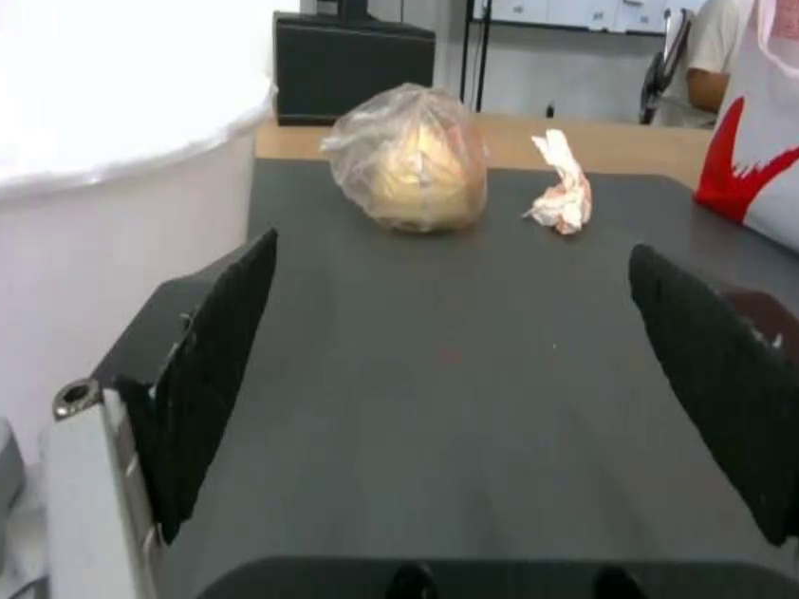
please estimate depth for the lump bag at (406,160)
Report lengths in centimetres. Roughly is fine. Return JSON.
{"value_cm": 32}

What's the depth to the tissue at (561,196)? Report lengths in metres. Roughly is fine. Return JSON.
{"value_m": 0.38}

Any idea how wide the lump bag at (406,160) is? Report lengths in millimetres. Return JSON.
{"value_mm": 107}

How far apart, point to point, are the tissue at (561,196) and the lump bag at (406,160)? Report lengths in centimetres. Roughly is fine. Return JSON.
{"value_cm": 14}

